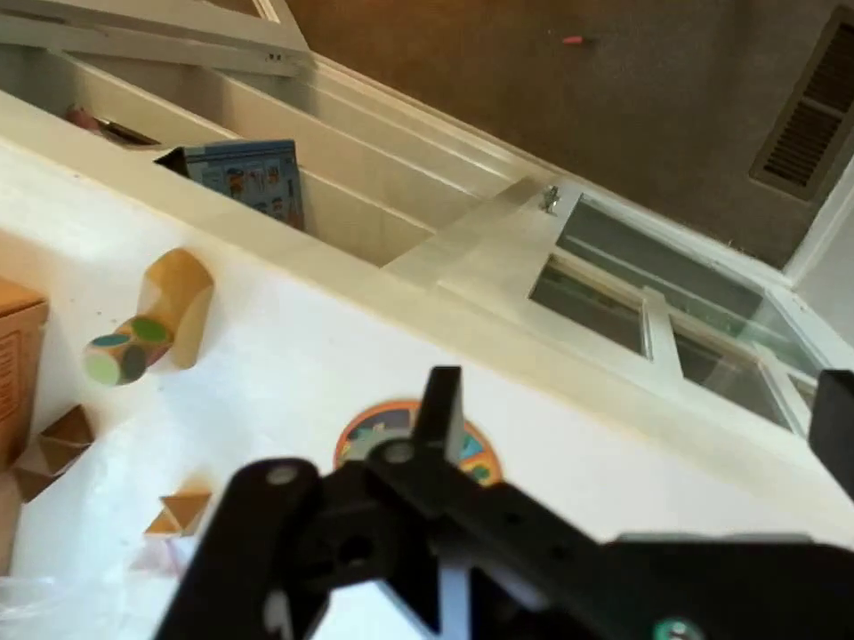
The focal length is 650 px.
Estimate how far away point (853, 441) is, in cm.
14.1
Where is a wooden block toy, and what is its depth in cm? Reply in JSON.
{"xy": [165, 327], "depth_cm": 32.6}
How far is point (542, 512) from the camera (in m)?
0.092
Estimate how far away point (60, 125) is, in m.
0.373
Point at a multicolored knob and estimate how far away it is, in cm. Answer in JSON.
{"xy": [129, 349], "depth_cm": 29.8}
